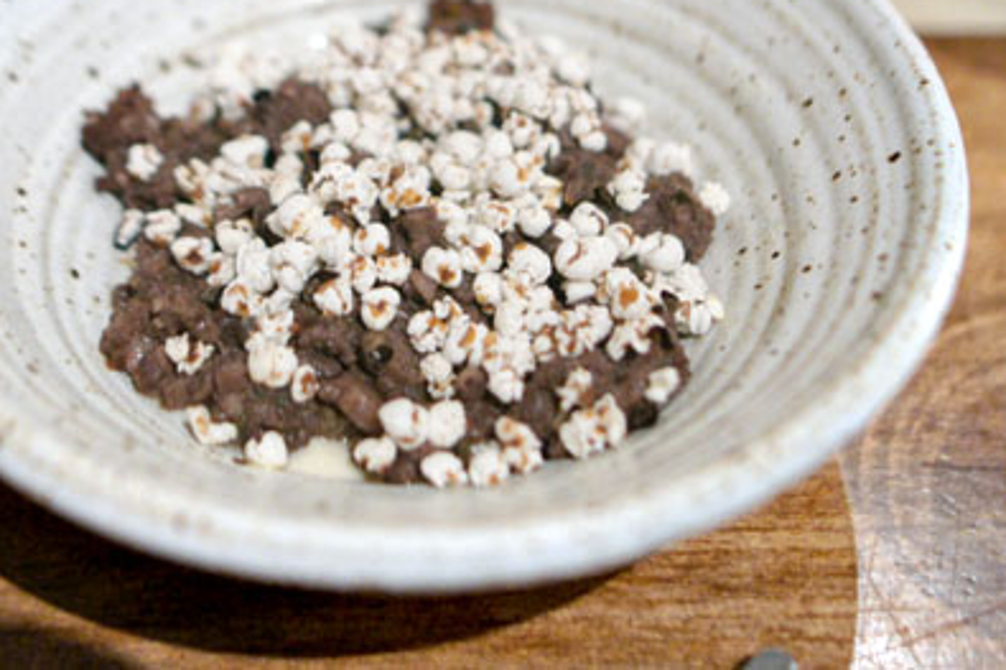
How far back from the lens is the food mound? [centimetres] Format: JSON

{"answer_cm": 22.2}

